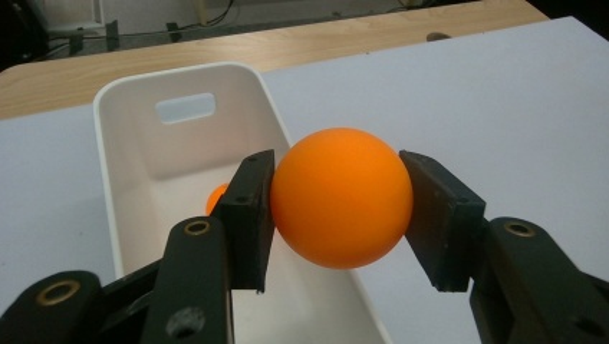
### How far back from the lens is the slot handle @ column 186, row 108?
30.6 cm.

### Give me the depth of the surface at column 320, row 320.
21.1 cm.

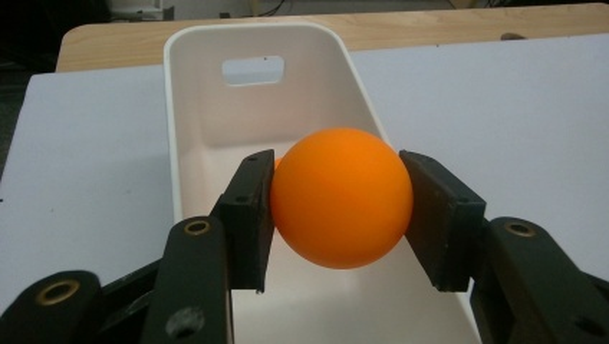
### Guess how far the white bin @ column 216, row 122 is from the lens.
22.8 cm.

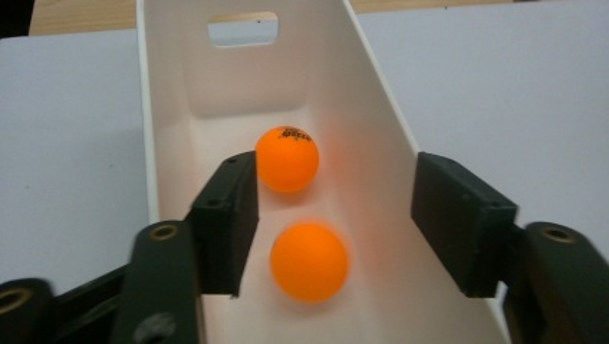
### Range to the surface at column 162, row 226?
6.8 cm.

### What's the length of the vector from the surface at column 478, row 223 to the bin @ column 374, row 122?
8.1 cm.

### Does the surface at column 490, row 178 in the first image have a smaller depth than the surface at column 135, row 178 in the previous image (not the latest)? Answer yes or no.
No.

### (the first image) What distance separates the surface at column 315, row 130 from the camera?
31.3 cm.

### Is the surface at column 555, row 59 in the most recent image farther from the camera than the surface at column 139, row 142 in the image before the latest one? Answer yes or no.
Yes.

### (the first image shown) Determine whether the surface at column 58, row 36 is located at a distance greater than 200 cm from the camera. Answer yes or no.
No.

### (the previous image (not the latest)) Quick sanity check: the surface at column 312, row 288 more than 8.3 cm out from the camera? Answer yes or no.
Yes.

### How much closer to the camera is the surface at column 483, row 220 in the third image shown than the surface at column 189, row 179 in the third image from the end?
19.1 cm.

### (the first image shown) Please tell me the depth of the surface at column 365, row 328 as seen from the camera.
14.4 cm.

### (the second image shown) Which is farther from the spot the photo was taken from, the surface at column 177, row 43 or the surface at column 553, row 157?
The surface at column 553, row 157.

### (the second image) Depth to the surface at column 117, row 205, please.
21.8 cm.

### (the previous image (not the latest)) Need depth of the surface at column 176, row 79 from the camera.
16.6 cm.

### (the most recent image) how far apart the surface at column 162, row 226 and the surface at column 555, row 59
39.3 cm.

